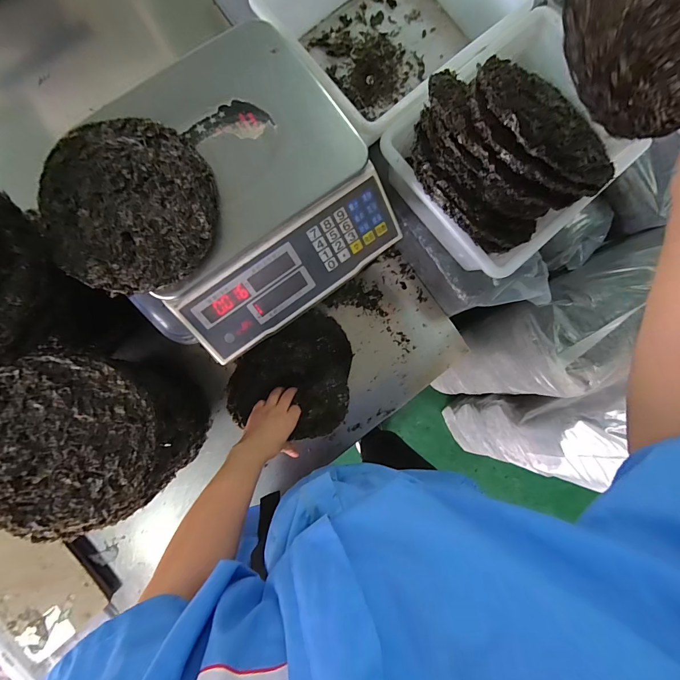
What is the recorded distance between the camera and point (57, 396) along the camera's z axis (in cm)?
42.0

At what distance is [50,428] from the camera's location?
16.38 inches

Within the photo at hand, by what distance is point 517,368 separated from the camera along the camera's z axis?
2.427 ft

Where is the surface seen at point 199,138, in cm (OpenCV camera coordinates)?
(-17.3, -24.8, 44.6)

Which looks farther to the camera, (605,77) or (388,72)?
(388,72)

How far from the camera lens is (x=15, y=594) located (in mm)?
622

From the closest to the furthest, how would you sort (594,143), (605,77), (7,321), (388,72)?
(605,77), (7,321), (594,143), (388,72)

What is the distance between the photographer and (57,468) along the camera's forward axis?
1.370 feet

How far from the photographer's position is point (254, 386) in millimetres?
679

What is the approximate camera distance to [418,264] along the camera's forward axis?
0.723 meters

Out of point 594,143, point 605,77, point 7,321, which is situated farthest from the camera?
point 594,143

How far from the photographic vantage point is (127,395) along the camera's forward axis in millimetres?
437

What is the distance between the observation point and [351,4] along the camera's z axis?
2.123 ft

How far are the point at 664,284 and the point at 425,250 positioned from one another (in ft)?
1.329

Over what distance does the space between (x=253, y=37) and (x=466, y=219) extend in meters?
0.358

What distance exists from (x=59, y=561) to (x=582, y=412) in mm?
967

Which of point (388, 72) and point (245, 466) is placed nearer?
point (245, 466)

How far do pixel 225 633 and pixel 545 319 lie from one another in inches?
23.69

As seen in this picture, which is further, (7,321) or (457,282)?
(457,282)

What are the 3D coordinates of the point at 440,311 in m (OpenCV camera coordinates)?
(0.212, -0.059, 0.758)

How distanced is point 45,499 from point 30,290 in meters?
0.239

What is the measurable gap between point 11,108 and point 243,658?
1206mm

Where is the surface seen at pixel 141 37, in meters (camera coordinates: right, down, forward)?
(-0.513, -0.779, 0.931)
